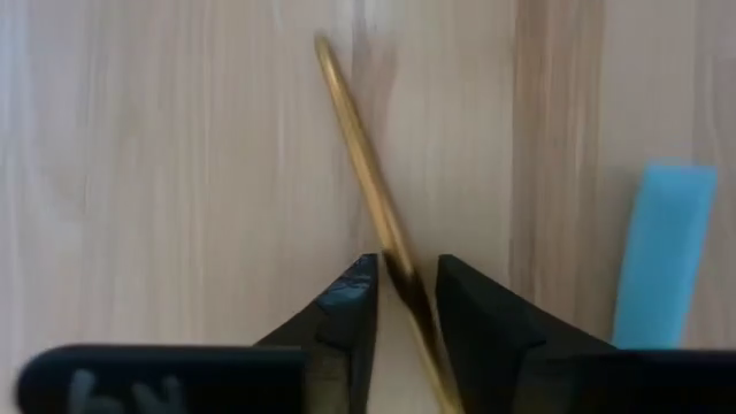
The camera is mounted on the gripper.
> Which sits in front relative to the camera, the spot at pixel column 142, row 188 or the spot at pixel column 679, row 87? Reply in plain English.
The spot at pixel column 679, row 87 is nearer.
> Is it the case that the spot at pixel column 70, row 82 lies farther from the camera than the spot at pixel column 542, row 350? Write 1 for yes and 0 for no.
1
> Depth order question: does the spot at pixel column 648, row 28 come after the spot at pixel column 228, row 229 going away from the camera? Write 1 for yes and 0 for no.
0
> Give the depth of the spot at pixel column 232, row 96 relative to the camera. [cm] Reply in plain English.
Estimated at 9 centimeters.
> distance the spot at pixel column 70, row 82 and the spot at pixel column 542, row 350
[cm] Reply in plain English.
My estimate is 12 centimeters.
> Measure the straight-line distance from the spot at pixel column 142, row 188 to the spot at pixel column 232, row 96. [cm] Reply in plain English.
It comes to 3 centimeters.
